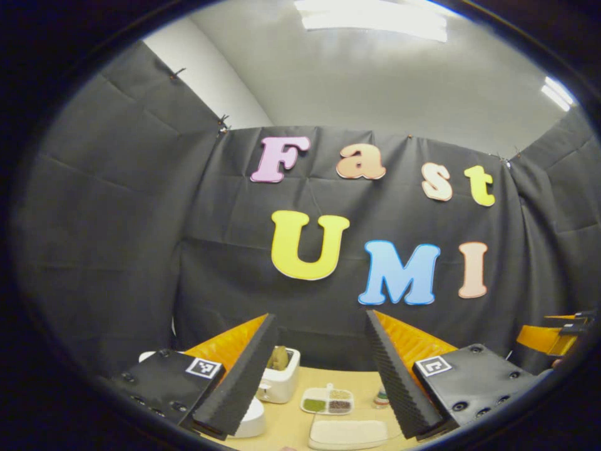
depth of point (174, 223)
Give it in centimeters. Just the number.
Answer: 92.0
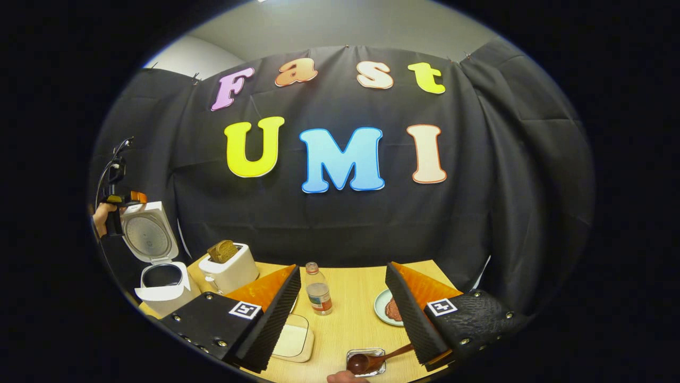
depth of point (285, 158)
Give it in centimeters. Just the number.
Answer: 72.0
